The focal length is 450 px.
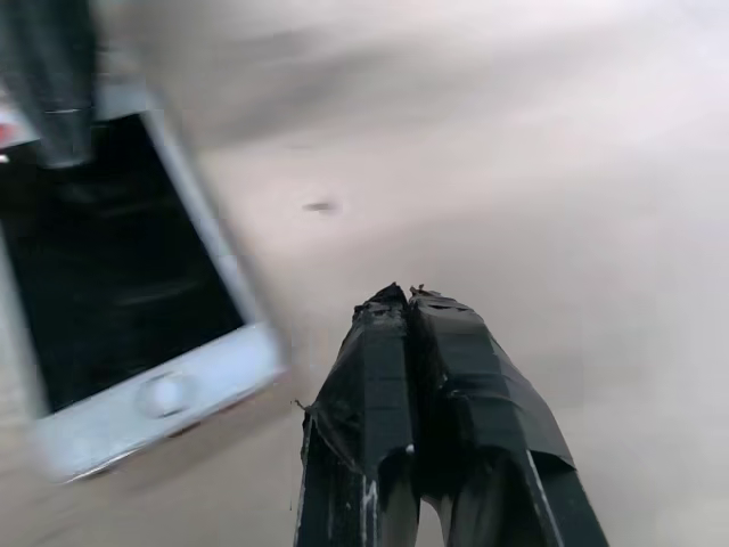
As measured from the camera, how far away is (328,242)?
144 mm

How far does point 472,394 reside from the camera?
0.061 m

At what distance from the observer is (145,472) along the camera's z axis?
0.357ft

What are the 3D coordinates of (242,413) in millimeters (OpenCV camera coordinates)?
(-31, 37, 117)

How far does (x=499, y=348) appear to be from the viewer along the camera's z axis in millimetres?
73

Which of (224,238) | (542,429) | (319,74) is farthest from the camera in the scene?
(319,74)

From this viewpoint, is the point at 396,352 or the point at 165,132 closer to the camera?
the point at 396,352

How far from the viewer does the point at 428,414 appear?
0.065m

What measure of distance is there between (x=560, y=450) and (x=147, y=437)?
0.304 feet

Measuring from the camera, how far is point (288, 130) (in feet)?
0.525

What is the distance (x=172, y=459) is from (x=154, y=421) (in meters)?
0.011

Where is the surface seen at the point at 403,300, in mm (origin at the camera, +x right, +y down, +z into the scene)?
(9, 6, 91)

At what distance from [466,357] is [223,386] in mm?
70

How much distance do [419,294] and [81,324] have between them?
3.44 inches

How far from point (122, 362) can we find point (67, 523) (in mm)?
38

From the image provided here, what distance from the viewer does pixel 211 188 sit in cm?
14.5

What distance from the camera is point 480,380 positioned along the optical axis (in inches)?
2.50

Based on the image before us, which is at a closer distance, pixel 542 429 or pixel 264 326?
pixel 542 429

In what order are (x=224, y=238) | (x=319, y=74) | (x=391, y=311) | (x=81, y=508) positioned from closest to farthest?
(x=391, y=311), (x=81, y=508), (x=224, y=238), (x=319, y=74)

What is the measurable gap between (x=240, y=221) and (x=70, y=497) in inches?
3.34

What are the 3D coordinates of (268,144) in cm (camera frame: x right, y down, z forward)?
(-3.2, -4.4, 15.6)

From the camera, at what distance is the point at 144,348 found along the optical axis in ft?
0.375
